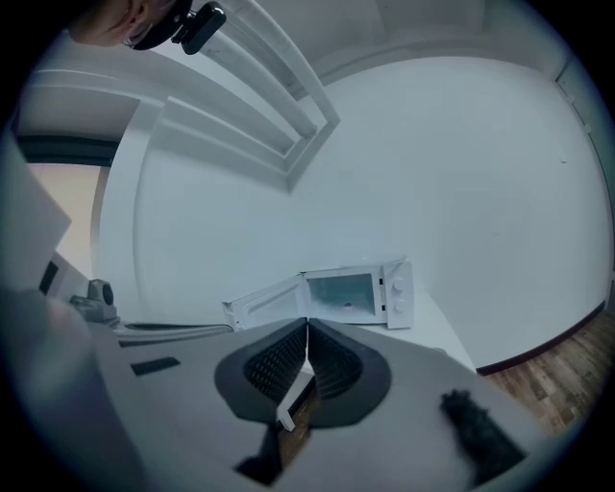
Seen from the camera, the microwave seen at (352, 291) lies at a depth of 0.779 meters.
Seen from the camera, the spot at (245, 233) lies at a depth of 0.719 meters.
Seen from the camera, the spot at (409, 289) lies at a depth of 0.421 meters.
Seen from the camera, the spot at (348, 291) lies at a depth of 0.789 meters.
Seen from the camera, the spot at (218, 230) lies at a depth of 0.589 meters.
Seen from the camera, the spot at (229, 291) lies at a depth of 0.583 meters.
